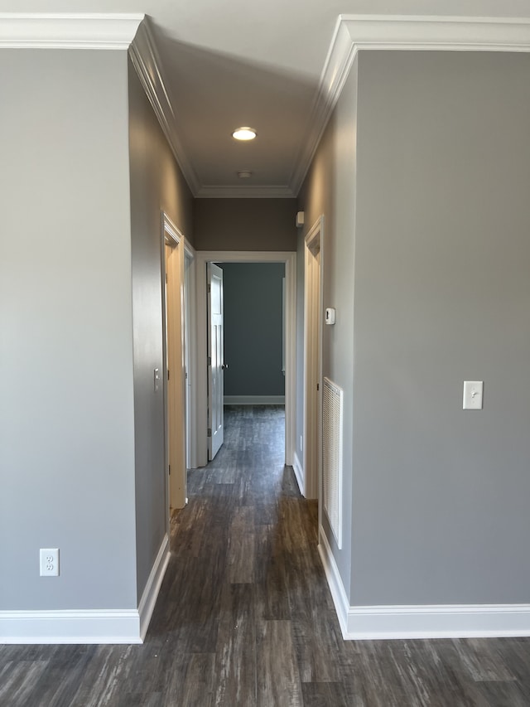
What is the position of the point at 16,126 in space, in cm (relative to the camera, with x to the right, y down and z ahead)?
(-101, -93, 200)

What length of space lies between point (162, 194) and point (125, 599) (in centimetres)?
210

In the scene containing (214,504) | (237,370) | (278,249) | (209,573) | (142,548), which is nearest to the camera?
(142,548)

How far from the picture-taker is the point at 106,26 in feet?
6.31

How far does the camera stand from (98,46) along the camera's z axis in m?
1.97

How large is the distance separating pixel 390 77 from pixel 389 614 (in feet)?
7.53

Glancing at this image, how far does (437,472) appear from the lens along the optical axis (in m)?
2.15

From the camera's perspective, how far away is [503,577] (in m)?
2.19

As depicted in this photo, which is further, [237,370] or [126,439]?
[237,370]

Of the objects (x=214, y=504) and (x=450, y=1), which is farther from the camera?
(x=214, y=504)

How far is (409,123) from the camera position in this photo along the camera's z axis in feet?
6.69

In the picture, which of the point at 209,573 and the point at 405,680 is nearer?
the point at 405,680

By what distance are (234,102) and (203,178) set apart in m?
1.53

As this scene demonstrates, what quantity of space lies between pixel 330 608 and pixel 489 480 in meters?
0.98

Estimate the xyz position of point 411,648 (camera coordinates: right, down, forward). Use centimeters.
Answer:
(63, 126, 209)

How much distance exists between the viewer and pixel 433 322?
2.11 m

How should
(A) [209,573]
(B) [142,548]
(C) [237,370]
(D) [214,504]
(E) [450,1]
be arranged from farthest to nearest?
(C) [237,370] > (D) [214,504] > (A) [209,573] > (B) [142,548] > (E) [450,1]

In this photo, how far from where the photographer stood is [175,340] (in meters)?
3.45

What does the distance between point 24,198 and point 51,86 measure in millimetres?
467

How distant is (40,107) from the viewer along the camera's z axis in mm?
1998

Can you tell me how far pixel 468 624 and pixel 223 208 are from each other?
373 centimetres

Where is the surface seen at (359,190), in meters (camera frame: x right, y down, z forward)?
(0.40, -0.68, 2.05)

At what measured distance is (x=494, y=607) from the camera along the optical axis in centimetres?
219
